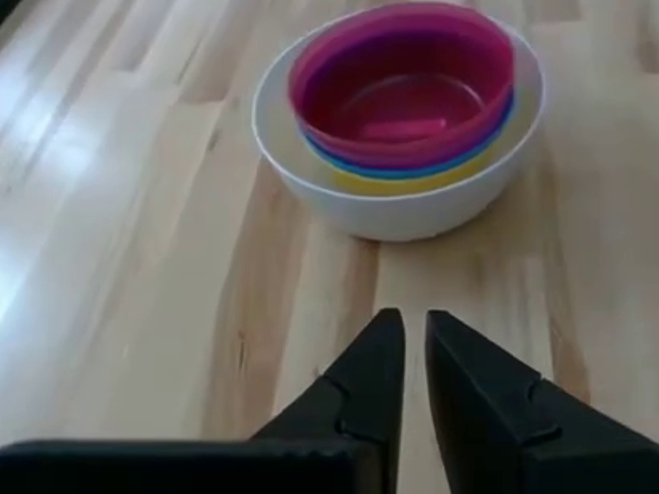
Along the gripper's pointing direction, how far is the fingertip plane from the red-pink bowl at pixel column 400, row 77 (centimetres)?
approximately 25.5cm
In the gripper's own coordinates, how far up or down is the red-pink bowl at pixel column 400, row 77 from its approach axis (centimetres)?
4.6cm up
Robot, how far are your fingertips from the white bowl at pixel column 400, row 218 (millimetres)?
approximately 159mm
